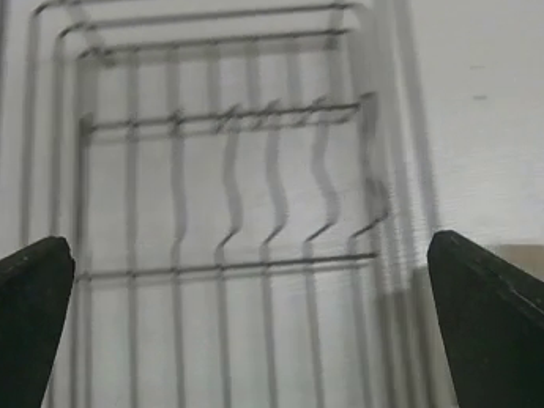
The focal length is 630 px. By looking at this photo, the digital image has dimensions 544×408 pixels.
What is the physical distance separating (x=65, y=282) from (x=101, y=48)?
1.240ft

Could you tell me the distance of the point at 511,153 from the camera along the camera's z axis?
45.8 centimetres

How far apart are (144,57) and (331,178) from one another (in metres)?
0.175

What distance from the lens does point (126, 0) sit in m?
0.494

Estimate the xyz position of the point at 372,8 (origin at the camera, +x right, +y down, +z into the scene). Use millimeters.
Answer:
(80, -156, 487)

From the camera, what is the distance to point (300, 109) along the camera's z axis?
467 millimetres

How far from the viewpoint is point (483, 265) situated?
0.118 m

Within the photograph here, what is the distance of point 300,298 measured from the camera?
44.0 cm

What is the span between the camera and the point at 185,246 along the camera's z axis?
1.476ft

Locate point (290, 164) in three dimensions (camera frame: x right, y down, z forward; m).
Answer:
(0.014, -0.030, 0.460)

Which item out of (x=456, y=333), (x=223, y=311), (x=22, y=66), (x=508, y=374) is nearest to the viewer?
(x=508, y=374)

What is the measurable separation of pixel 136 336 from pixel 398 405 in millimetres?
184

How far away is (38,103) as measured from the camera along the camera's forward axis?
1.566 ft

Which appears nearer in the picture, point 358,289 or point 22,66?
point 358,289

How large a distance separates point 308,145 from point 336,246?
7.8cm

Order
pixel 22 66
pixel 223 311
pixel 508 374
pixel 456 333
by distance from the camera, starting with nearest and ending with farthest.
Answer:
pixel 508 374 < pixel 456 333 < pixel 223 311 < pixel 22 66

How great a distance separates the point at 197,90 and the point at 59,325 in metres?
0.353

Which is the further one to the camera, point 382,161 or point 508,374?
point 382,161

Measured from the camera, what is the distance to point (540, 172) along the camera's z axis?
1.488ft

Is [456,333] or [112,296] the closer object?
[456,333]

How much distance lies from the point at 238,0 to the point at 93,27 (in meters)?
0.117

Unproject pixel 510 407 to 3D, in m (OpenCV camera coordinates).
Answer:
(0.038, 0.033, 0.102)

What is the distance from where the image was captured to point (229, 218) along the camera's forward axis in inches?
17.85
